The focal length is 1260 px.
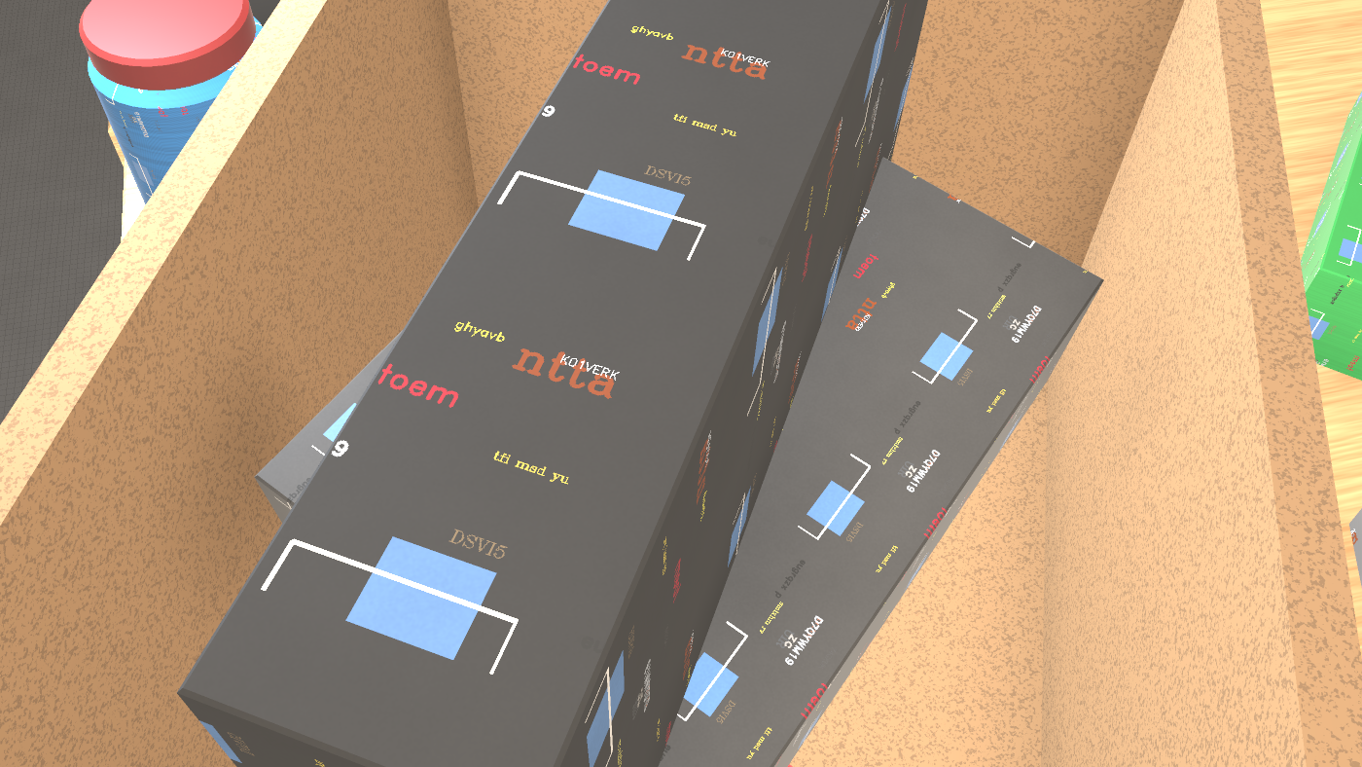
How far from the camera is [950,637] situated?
49.8 cm

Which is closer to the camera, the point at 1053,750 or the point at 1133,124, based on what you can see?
the point at 1053,750

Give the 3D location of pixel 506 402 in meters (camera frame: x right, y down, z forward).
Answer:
(-0.030, 0.003, 0.215)

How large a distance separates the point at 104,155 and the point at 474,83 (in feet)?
5.37

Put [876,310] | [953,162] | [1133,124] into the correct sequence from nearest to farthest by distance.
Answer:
[876,310], [1133,124], [953,162]

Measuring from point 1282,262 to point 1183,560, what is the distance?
0.271 ft

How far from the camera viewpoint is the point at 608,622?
0.631ft

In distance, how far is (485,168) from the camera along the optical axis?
0.57 metres

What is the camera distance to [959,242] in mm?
394

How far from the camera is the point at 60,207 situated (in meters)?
1.86

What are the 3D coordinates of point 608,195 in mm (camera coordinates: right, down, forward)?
(-14, -36, 243)

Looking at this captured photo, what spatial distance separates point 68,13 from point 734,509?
2242 millimetres

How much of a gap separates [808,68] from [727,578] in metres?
0.14

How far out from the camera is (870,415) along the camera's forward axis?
1.188 feet

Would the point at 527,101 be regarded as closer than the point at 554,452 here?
No

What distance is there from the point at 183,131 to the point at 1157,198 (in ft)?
1.21

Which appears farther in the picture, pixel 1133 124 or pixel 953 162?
pixel 953 162

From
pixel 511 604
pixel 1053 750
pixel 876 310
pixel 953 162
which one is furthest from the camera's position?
pixel 953 162

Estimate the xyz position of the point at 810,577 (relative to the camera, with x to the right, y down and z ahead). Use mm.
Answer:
(35, 52, 337)

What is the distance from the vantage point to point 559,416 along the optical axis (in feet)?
0.70

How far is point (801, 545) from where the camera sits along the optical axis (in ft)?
1.12

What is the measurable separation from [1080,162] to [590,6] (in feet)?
0.67

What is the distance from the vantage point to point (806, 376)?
368mm
